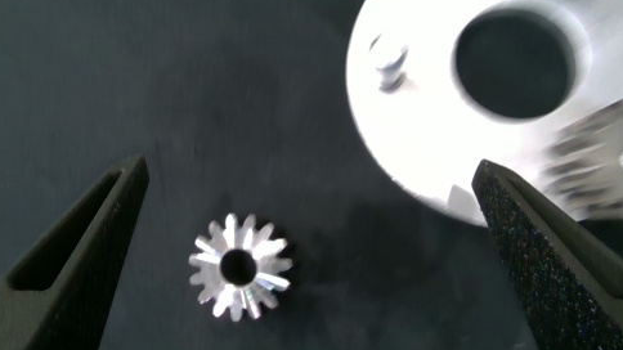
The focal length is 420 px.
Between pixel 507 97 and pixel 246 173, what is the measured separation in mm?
121

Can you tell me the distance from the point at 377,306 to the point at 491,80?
112 millimetres

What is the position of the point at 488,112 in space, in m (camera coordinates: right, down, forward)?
(0.076, -0.027, 0.188)

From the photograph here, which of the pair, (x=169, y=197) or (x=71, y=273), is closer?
(x=71, y=273)

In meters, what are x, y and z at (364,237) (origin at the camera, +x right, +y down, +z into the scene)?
(0.023, 0.028, 0.188)

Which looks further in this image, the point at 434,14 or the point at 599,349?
the point at 434,14

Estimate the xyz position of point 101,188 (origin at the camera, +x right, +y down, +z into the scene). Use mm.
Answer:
(-53, 3, 101)

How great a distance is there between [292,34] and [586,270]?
159mm

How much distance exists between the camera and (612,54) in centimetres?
18.3

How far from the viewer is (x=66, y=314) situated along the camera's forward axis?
70 mm

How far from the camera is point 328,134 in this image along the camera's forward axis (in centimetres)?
19.5

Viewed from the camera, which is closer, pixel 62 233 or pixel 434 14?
pixel 62 233

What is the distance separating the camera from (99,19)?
21.1 centimetres

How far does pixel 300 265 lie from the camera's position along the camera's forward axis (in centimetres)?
18.8

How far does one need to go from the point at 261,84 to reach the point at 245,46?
0.021 meters

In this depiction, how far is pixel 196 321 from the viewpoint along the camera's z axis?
0.618 feet

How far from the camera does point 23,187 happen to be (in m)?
0.203

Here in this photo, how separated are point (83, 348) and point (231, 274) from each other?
0.297 ft

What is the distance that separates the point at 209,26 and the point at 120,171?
4.80 inches

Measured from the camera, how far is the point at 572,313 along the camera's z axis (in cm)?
8.5

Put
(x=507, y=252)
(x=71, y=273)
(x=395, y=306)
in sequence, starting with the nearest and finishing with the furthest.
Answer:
1. (x=71, y=273)
2. (x=507, y=252)
3. (x=395, y=306)

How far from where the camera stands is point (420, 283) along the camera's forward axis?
0.183 metres

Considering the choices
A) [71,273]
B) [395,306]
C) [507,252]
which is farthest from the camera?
[395,306]
